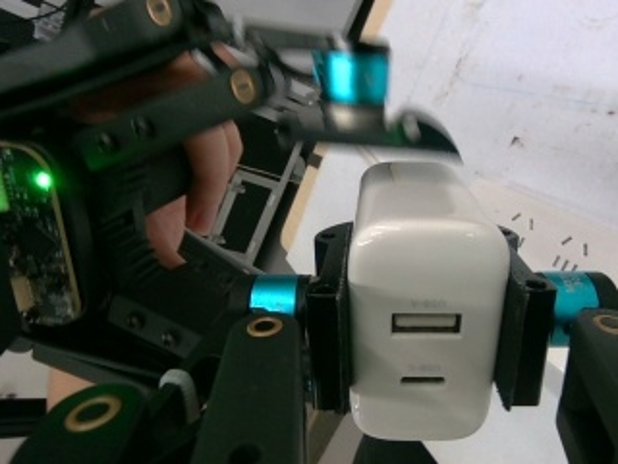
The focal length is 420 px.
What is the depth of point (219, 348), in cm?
7.5
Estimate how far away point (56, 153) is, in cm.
10.0
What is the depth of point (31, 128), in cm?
10.2
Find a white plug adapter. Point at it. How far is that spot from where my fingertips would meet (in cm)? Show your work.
Where the fingertips would meet: pixel (401, 256), depth: about 11.2 cm
White plug adapter: pixel (429, 246), depth: about 7.9 cm
Forward = object depth - fingertip depth = 7.9 - 11.2 = -3.3 cm
Right of the fingertips: about 0.3 cm
Down from the fingertips: about -0.4 cm
Straight-line distance = sqrt(forward^2 + right^2 + down^2) = sqrt((-3.3)^2 + 0.3^2 + (-0.4)^2) = 3.3 cm
